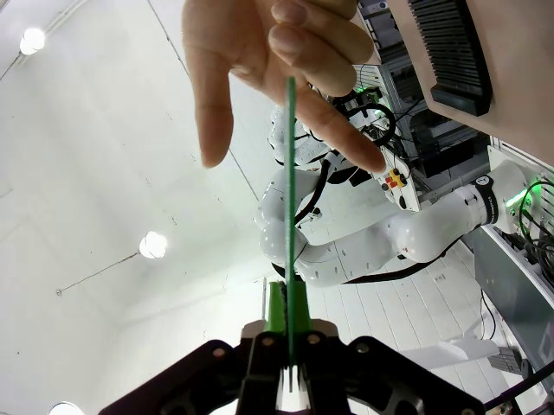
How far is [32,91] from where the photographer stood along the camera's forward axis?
3942mm

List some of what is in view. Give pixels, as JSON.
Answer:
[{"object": "PCB", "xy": [288, 173]}]

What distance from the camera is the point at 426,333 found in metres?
2.563

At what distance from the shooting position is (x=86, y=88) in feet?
13.985

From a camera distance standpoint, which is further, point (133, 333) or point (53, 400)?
point (133, 333)

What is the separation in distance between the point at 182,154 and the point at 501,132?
5.211 metres

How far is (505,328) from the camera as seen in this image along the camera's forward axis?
911mm

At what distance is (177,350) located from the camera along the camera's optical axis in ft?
12.484

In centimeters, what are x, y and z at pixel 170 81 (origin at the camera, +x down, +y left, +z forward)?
(-218.5, 175.9, 450.7)

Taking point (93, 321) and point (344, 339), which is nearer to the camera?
point (344, 339)

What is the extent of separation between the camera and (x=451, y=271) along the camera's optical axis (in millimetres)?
3005

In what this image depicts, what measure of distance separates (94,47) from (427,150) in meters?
5.130

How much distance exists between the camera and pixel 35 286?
358.8 centimetres

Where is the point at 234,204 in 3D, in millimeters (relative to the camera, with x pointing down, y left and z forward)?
(-225, 831, 5757)

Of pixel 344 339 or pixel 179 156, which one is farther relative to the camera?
pixel 179 156

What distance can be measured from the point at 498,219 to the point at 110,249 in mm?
6148

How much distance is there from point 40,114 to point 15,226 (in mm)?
2097

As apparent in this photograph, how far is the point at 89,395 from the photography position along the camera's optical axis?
11.760 feet
